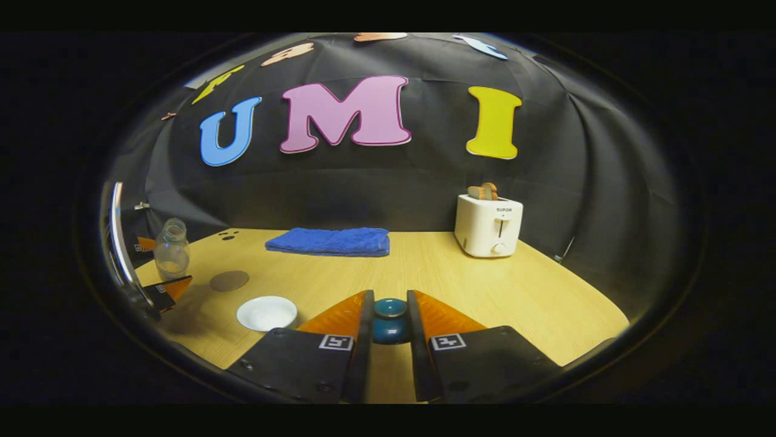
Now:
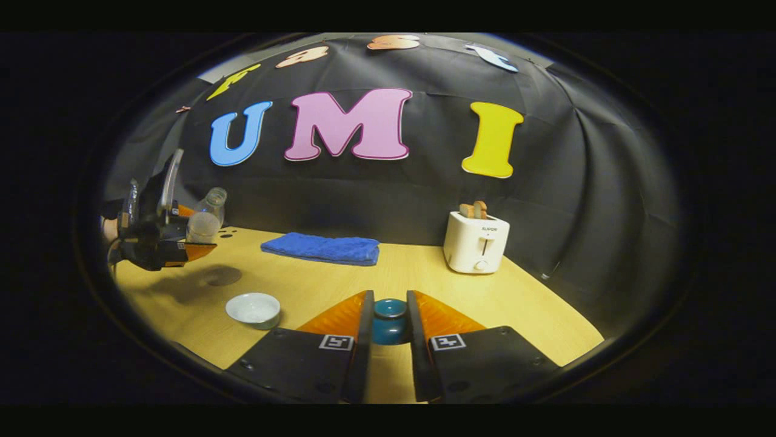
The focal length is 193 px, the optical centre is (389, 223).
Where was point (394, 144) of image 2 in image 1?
[395, 129]
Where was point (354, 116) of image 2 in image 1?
[350, 104]
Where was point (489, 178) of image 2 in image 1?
[495, 159]
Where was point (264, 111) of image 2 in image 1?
[253, 107]
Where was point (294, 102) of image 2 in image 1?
[285, 95]
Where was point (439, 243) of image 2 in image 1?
[450, 228]
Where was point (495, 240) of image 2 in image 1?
[510, 221]
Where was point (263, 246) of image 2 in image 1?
[268, 245]
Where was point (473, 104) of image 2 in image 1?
[470, 88]
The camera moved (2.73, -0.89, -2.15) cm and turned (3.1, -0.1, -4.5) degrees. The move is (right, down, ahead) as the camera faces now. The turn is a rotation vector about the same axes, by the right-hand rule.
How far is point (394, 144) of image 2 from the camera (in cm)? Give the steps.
Match in image 1: (395, 129)
Lens distortion: too large to triangulate
Estimated depth ≈ 52.3 cm
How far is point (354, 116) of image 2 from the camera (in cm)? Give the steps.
Match in image 1: (350, 104)
Lens distortion: too large to triangulate
Estimated depth ≈ 49.8 cm
